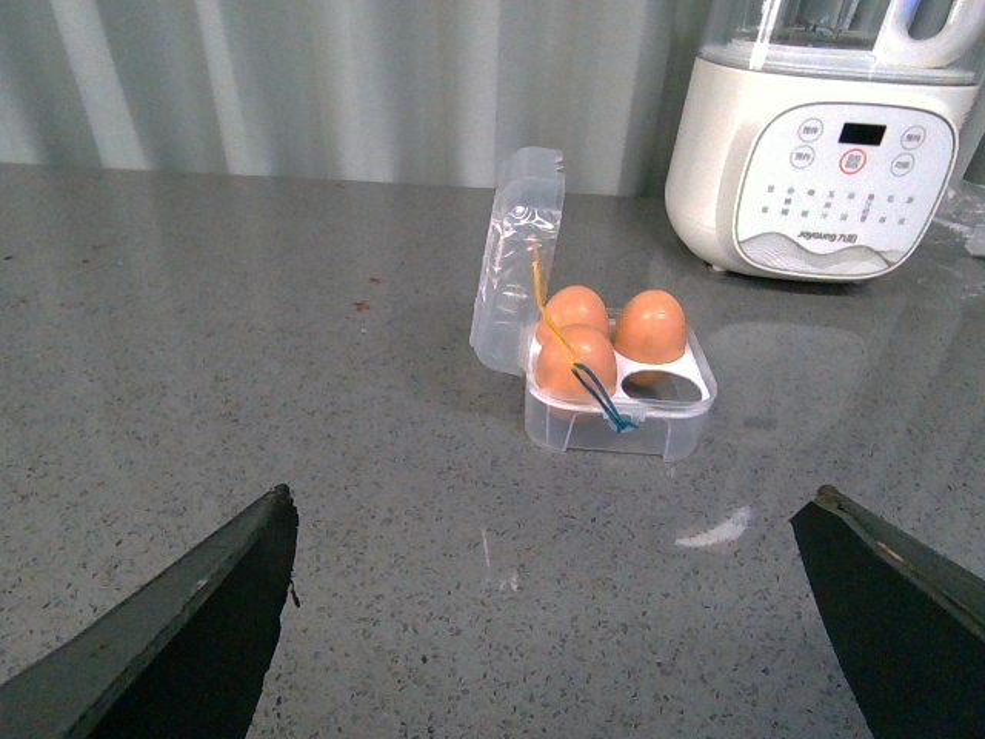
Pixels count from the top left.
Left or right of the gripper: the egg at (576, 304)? right
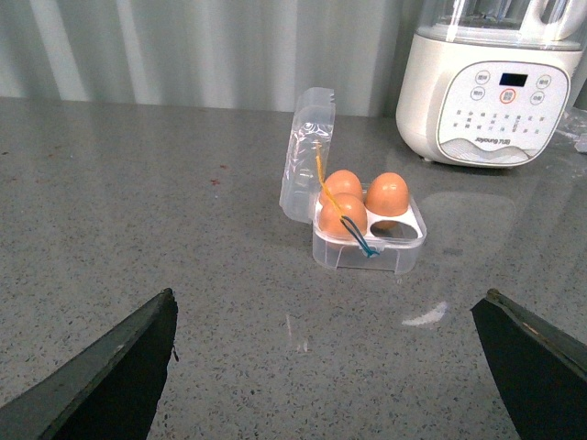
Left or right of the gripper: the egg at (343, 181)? right
